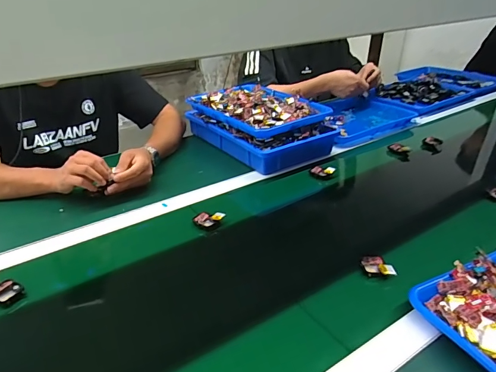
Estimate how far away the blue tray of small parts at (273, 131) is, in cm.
96.1
